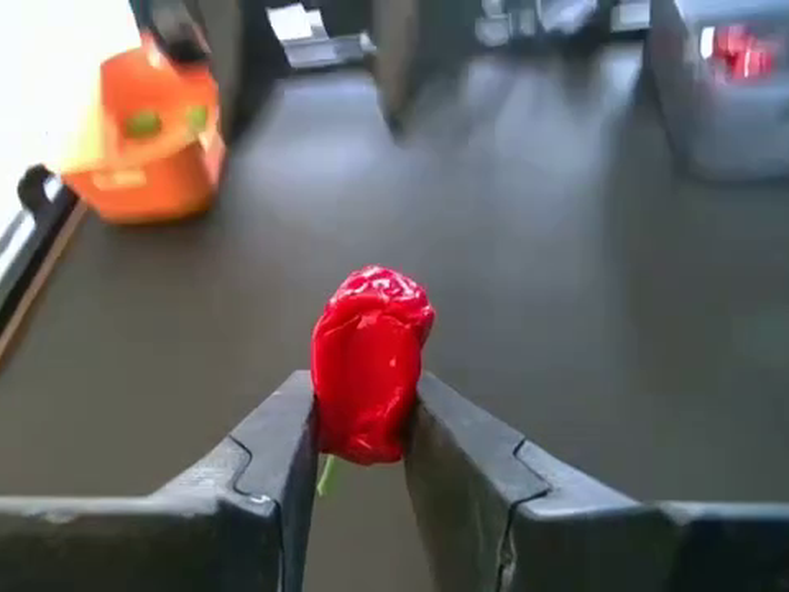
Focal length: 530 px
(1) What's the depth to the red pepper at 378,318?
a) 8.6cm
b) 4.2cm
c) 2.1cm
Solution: a)
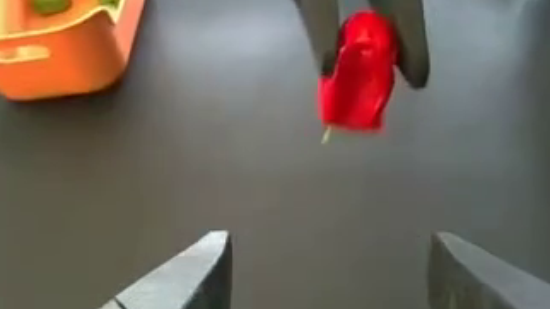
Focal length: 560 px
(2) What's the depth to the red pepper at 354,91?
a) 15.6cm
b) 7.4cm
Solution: a)
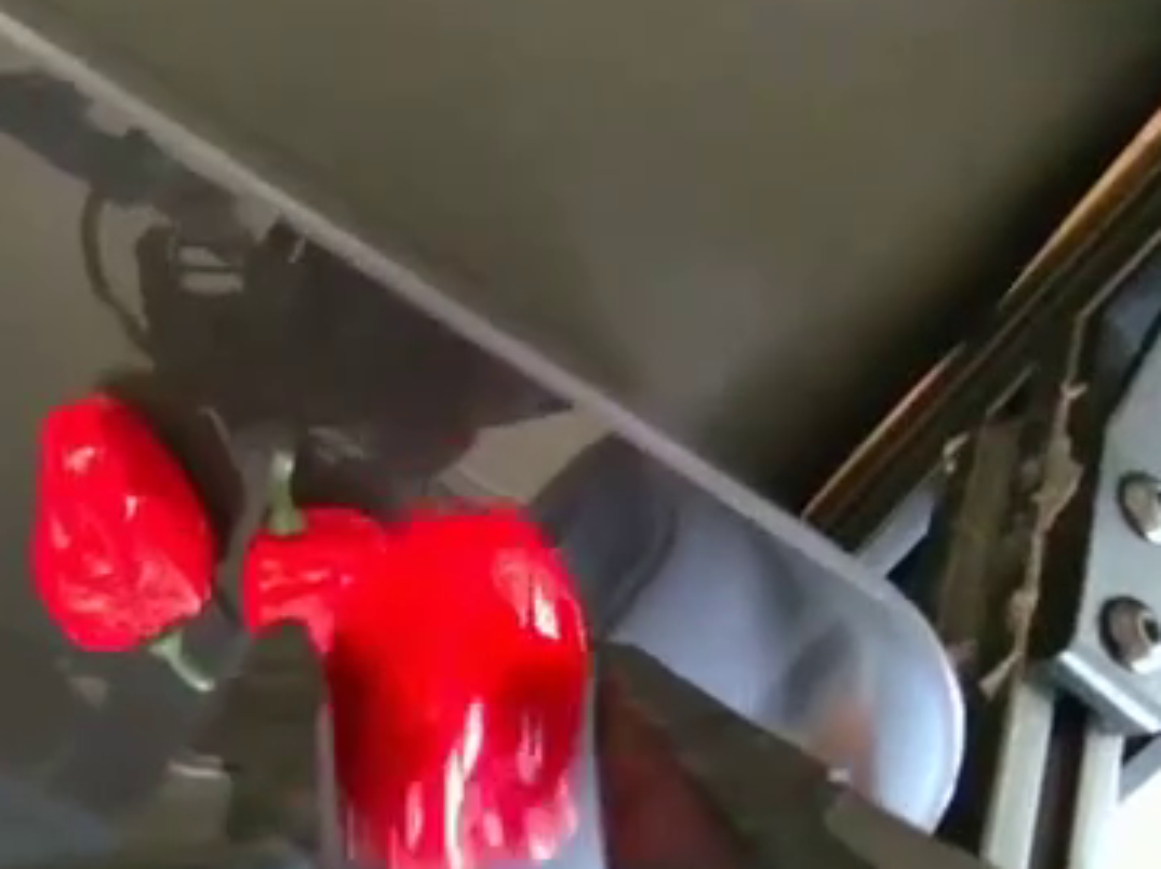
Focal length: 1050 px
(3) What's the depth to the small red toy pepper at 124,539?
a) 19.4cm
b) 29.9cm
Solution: a)
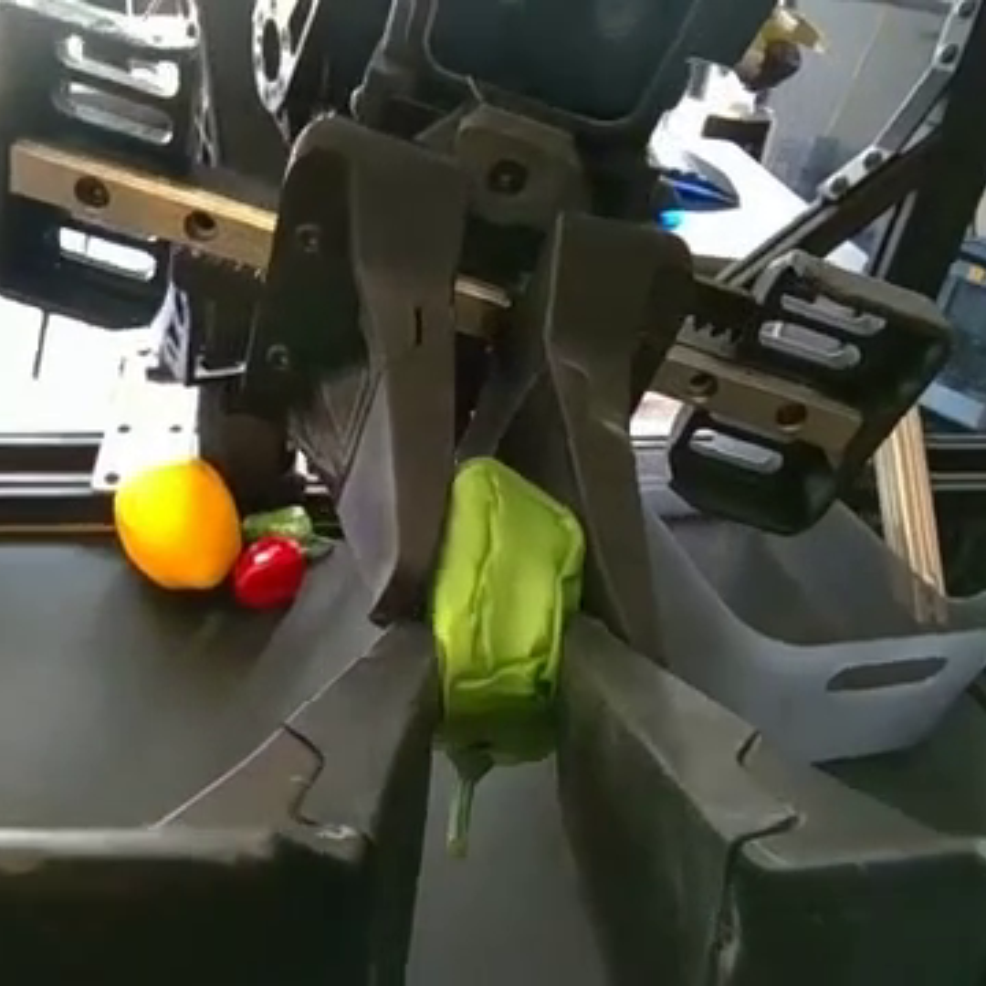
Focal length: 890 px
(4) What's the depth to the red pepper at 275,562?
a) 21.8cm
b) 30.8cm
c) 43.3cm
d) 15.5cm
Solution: c)
